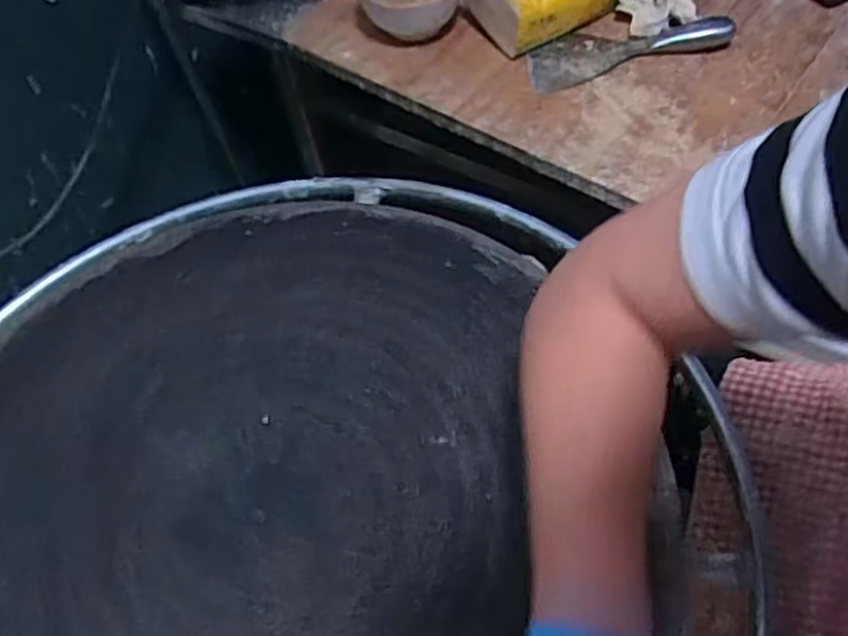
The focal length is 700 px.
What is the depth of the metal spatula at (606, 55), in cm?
75.9
